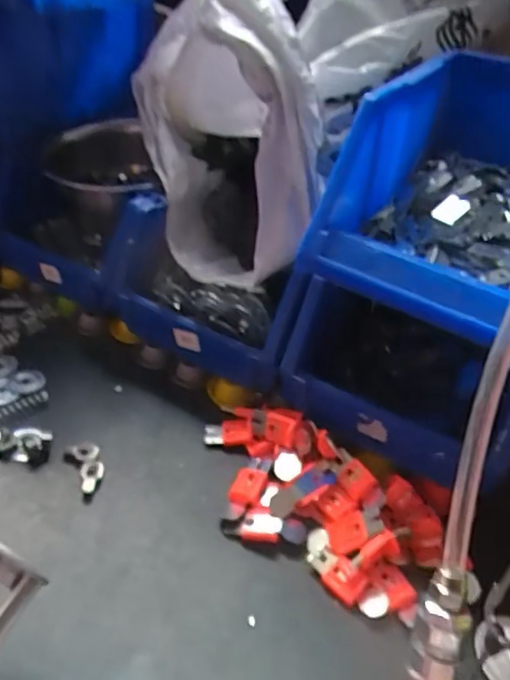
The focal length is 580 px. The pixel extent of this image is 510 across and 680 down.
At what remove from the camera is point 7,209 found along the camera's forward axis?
0.695 m

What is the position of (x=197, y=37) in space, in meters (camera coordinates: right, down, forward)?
(-0.056, -0.294, 0.553)

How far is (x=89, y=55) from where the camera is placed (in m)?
0.726

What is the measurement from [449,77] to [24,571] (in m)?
0.546

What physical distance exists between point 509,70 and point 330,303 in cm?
29.6

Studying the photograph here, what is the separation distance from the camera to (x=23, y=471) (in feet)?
1.606

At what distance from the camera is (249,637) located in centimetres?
39.2

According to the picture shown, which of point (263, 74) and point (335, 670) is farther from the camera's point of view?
point (263, 74)

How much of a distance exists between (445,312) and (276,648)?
0.251 metres

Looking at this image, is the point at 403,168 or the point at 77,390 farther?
the point at 77,390

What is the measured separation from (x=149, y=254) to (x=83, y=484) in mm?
233

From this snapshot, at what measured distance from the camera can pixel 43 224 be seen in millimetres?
728

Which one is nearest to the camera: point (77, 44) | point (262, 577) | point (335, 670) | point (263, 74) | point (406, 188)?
point (335, 670)

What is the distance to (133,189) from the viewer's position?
1.967 feet

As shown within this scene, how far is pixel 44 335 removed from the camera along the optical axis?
628 mm

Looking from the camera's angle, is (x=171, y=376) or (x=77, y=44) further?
(x=77, y=44)

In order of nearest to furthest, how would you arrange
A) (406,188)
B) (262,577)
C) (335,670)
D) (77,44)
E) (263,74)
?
(335,670)
(262,577)
(263,74)
(406,188)
(77,44)

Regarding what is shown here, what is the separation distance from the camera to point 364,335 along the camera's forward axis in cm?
58.3

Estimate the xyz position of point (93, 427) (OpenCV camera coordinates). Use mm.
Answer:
(-146, 79, 531)

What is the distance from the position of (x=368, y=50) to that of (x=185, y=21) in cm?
19.1

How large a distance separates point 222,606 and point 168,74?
0.537 m

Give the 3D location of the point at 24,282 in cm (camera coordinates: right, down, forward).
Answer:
(-27.2, -6.8, 68.7)

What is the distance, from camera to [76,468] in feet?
1.618
